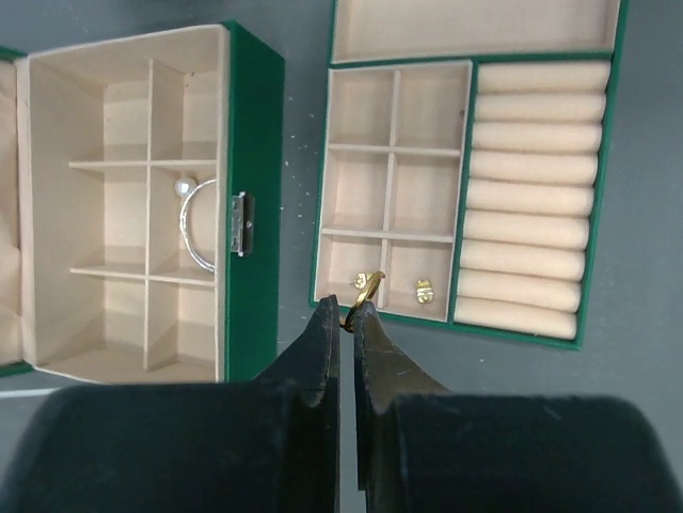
camera range to the spot at (x=266, y=134)	27.0 cm
farther from lens, the spot at (x=608, y=149) or the spot at (x=425, y=339)	the spot at (x=425, y=339)
depth at the spot at (x=558, y=269)	21.6 cm
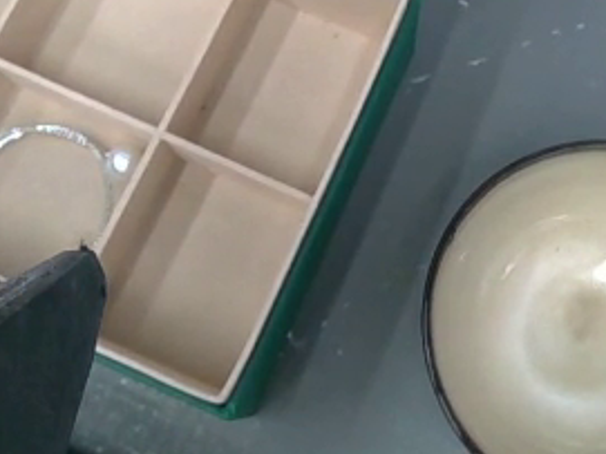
camera range to the spot at (x=50, y=12)	38.7 cm
farther from lens, the spot at (x=334, y=376) or the spot at (x=464, y=434)	the spot at (x=334, y=376)
depth at the spot at (x=441, y=211)	37.1 cm
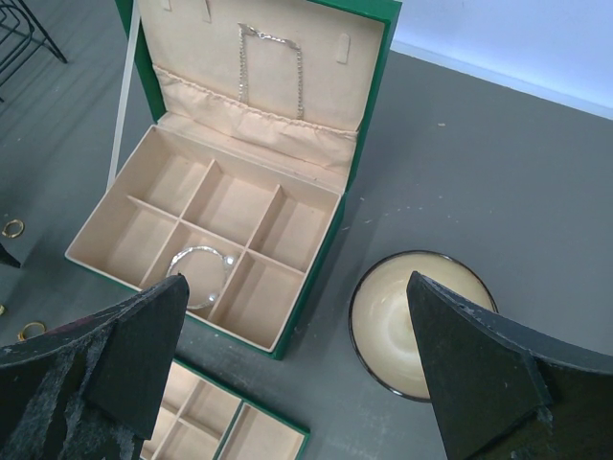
camera range to the spot at (x=603, y=186)	43.6 cm
depth at the spot at (x=551, y=321)	38.4 cm
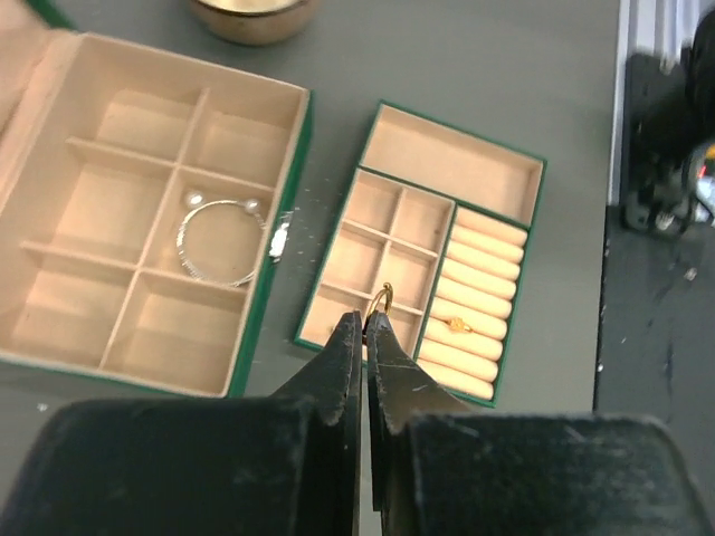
camera range to the spot at (x=396, y=305)	33.9 cm
depth at the spot at (x=32, y=247)	29.1 cm
